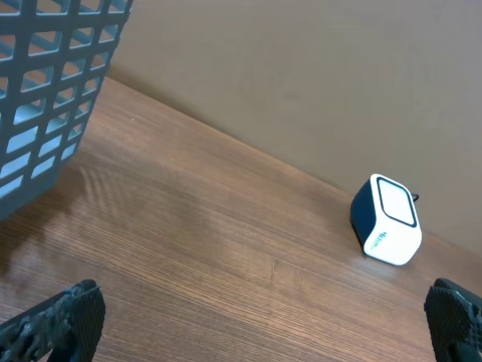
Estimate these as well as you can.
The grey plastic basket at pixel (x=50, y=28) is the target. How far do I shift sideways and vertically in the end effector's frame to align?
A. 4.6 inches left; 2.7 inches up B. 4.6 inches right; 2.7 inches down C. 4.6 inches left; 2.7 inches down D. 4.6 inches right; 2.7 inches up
A
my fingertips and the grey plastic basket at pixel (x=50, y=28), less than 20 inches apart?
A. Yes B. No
A
